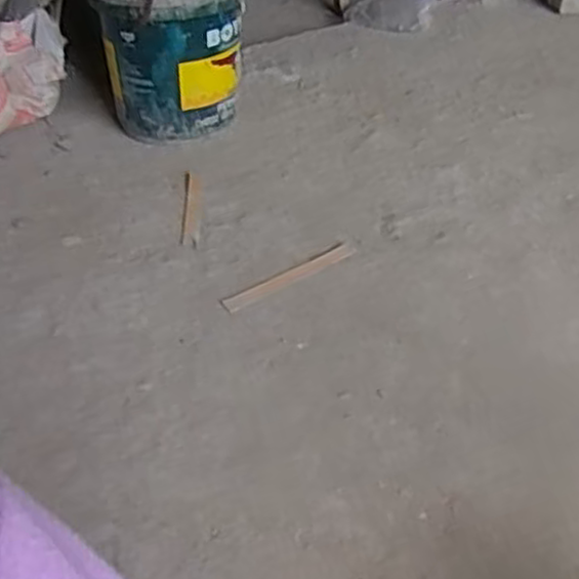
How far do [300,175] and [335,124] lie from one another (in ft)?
0.78

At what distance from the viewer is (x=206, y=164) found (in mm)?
1490

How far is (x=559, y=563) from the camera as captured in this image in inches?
32.44

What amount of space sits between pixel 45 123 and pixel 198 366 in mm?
896

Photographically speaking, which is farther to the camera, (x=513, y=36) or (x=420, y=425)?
(x=513, y=36)

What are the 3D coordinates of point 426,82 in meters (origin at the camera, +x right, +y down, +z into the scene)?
(0.327, -0.493, 1.787)

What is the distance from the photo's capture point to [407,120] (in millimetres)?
1640

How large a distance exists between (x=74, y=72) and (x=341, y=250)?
0.83 meters

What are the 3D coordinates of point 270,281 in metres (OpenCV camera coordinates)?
(-0.031, -0.014, 1.205)

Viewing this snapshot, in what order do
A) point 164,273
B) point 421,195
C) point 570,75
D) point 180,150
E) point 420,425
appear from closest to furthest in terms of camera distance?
point 420,425 < point 164,273 < point 421,195 < point 180,150 < point 570,75

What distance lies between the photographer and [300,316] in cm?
114.7

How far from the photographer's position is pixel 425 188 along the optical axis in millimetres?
1393

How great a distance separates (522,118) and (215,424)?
3.469ft

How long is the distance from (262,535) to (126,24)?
1001mm

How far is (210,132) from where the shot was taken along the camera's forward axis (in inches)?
62.27

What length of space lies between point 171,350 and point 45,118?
87.2cm

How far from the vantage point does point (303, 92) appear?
1796 millimetres

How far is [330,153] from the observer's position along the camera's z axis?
1529 mm

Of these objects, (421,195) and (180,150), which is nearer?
(421,195)

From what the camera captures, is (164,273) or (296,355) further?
(164,273)

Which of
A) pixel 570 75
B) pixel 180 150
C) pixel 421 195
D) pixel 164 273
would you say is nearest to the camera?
pixel 164 273

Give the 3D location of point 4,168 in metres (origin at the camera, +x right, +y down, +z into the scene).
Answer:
(-0.593, -0.251, 1.553)

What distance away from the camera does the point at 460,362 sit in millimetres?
1055
